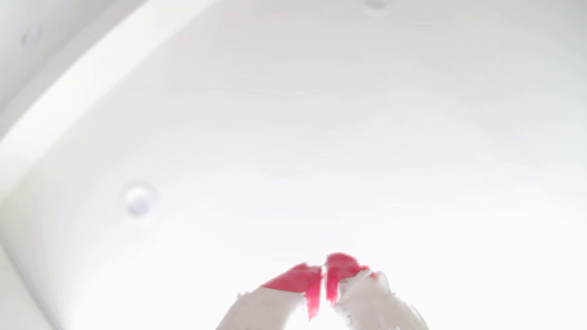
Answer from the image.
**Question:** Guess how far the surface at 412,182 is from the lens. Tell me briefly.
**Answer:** The estimated depth of the surface at 412,182 from the camera is 12.8 in.

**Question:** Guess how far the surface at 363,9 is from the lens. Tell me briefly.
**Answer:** The estimated depth of the surface at 363,9 from the camera is 14.0 in.

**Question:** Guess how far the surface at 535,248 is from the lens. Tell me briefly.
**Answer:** The estimated depth of the surface at 535,248 from the camera is 12.0 in.

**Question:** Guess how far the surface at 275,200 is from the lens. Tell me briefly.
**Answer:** The estimated depth of the surface at 275,200 from the camera is 13.0 in.

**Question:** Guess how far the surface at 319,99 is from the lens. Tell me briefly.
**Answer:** The estimated depth of the surface at 319,99 from the camera is 13.5 in.

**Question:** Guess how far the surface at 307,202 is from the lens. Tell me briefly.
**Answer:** The estimated depth of the surface at 307,202 from the camera is 13.0 in.

